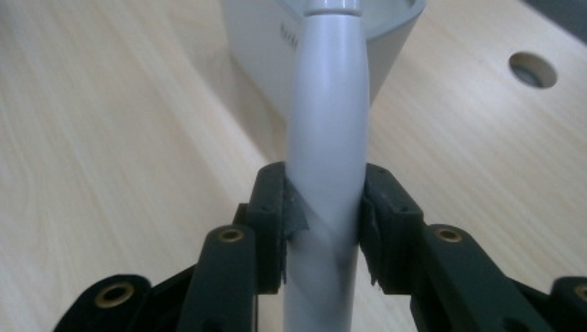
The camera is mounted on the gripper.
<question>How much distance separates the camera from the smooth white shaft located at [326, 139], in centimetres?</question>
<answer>8 cm.</answer>
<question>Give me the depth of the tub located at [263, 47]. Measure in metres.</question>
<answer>Approximately 0.21 m.</answer>
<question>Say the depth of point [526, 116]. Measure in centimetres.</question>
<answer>Roughly 28 cm from the viewpoint.</answer>
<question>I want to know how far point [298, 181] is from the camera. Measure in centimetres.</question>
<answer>Point [298, 181] sits about 9 cm away.</answer>
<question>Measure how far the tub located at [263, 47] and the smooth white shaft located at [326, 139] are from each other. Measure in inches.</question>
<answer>It's about 6 in.</answer>
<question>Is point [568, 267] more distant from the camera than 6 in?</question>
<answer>Yep</answer>
